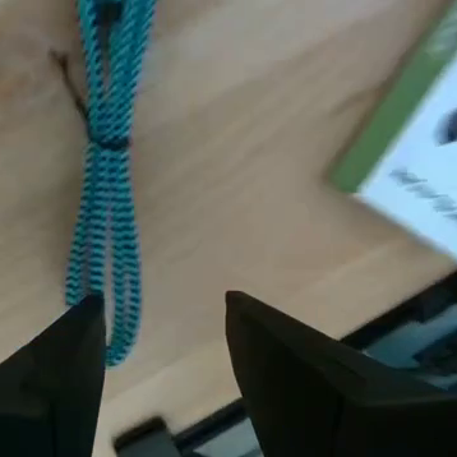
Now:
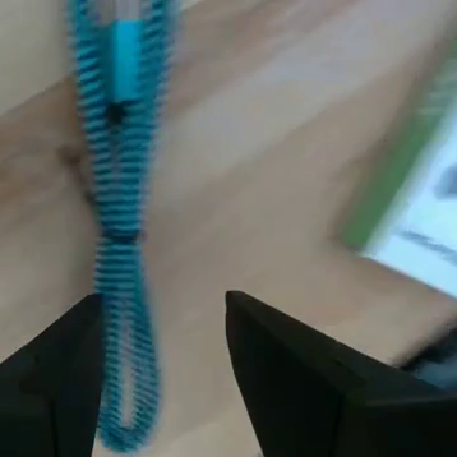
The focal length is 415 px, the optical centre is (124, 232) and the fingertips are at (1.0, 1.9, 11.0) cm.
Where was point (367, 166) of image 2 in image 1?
[368, 103]
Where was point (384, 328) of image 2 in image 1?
[368, 282]
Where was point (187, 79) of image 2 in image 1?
out of view
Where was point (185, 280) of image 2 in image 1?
[173, 207]
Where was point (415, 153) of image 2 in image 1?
[421, 93]
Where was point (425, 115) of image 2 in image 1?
[436, 52]
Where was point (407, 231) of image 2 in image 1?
[404, 176]
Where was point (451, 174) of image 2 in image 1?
[452, 118]
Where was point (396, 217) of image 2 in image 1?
[393, 160]
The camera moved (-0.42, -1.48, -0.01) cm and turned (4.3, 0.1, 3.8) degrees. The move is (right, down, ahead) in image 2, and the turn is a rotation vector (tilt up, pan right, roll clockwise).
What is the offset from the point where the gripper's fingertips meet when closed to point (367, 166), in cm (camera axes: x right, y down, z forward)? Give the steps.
In image 1: (368, 103)
Lens distortion: small
Without the rotation = (368, 103) rotated by (-4.3, -0.1, -3.8) degrees = (354, 121)
Disparity in y = 121 - 166 = -45 px
Pixels from centre = 121 - 232 = -111 px
Depth = (focal length * move down - pixels from centre * move ahead) / disparity = (415 * (-1.48) - (-111) * (-0.01)) / (-45) = (-614.2 - 1.11) / (-45) = -615.31 / (-45) = 13.7 cm
Right of the camera = (x - centre x) * depth / focal length = (367 - 124) * 13.7 / 415 = 8.0 cm
Down from the camera = (y - centre y) * depth / focal length = (166 - 232) * 13.7 / 415 = -2.2 cm
From the fingertips = (right, down, depth) - fingertips = (8.0, -2.2, 13.7) - (1.0, 1.9, 11.0) = (7.0, -4.1, 2.7) cm
Between the fingers? no
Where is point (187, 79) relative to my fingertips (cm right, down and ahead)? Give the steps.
In image 1: out of view, so can't triangulate
Estimated depth ≈ 11.1 cm
Right of the camera = (x - centre x) * depth / focal length = (187 - 124) * 11.1 / 415 = 1.7 cm
Down from the camera = (y - centre y) * depth / focal length = (79 - 232) * 11.1 / 415 = -4.1 cm
From the fingertips = (right, down, depth) - fingertips = (1.7, -4.1, 11.1) - (1.0, 1.9, 11.0) = (0.7, -6.0, 0.1) cm
Between the fingers? no
